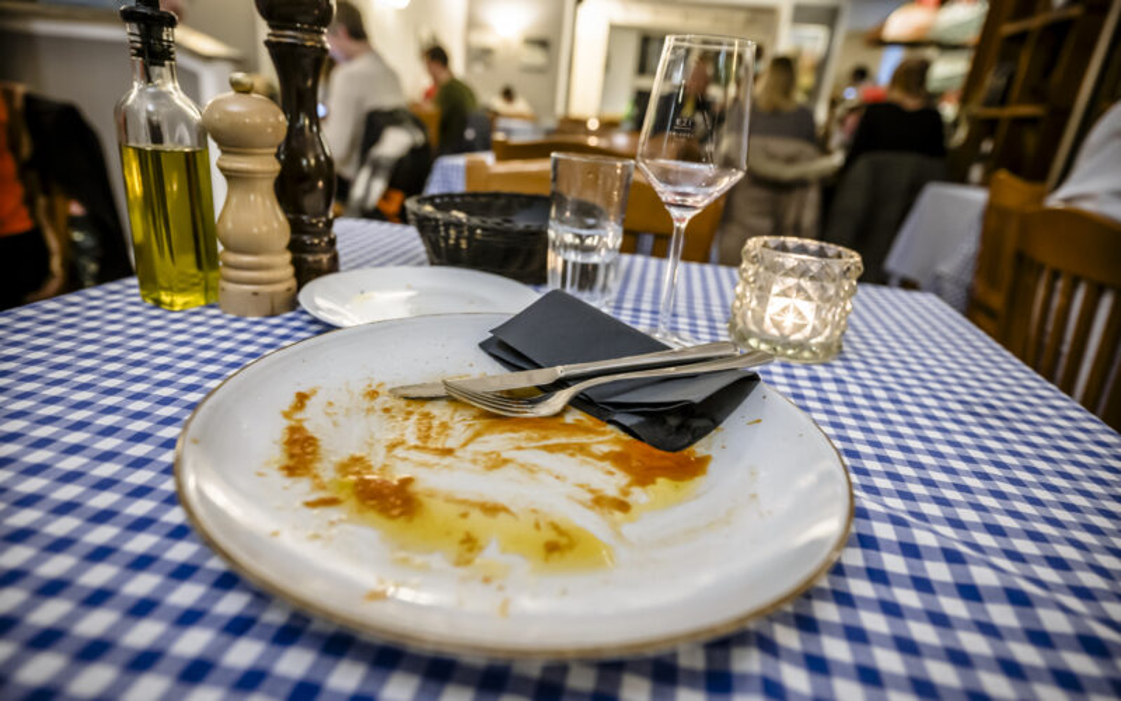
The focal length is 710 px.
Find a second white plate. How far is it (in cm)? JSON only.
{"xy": [409, 295], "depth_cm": 52.1}
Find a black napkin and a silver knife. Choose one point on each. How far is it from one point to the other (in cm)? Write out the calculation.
Black napkin: at (617, 400), depth ≈ 35.7 cm
Silver knife: at (569, 372), depth ≈ 37.0 cm
Gap across the image ≈ 2.8 cm
Depth gap = 37.0 - 35.7 = 1.3 cm
Total distance = sqrt(gap across the image^2 + depth gap^2) = sqrt(2.8^2 + 1.3^2) = 3.1 cm
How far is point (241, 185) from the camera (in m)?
0.450
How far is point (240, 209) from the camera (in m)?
0.449
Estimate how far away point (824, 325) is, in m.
0.487
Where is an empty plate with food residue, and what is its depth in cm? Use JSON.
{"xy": [500, 505], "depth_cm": 28.3}
